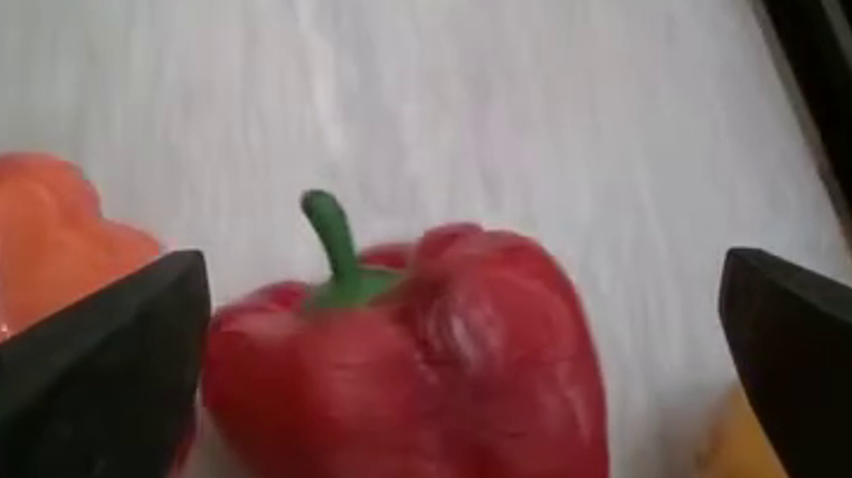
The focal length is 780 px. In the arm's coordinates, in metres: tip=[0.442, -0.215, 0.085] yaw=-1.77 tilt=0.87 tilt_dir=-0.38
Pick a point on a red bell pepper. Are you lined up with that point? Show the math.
Red bell pepper: pixel (422, 389)
Where the gripper would land, going straight down: (439, 316)
Offset right in the image ~ -0.002 m
Offset up in the image ~ -0.011 m
Image right, in the arm's axes = (cos(yaw), sin(yaw)) = (cos(-1.77), sin(-1.77)) = (-0.198, -0.980)
Image up, in the arm's axes = (-sin(yaw), cos(yaw)) = (0.980, -0.198)
Move = offset right * image right + offset up * image up = -0.002 * (-0.198, -0.980) + (-0.011) * (0.980, -0.198) = (-0.010, 0.004) m
Goal = tip + move = (0.442, -0.215) + (-0.010, 0.004) = (0.432, -0.211) m
Length of the move = sqrt((-0.010)**2 + 0.004**2) = 0.011 m
Lined up (within 0.02 m)? 0.011 < 0.02, so yes
